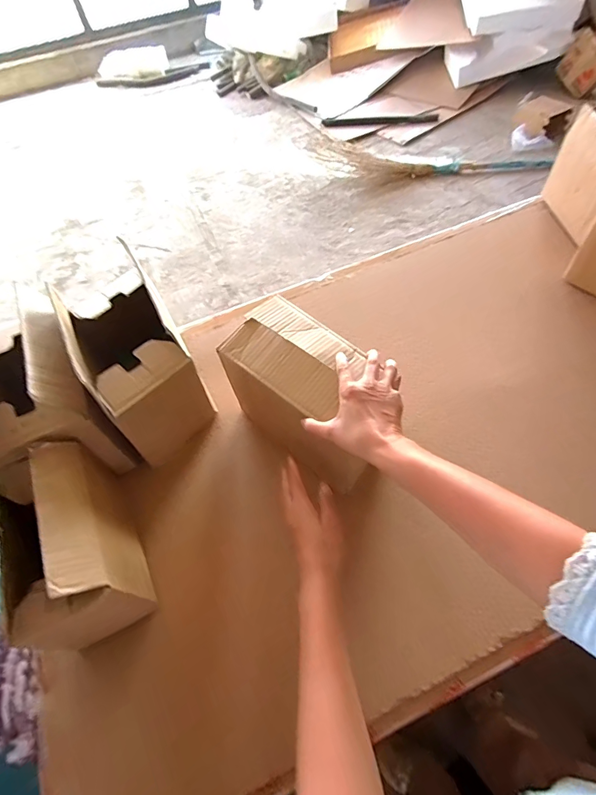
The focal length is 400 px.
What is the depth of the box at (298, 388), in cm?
57.3
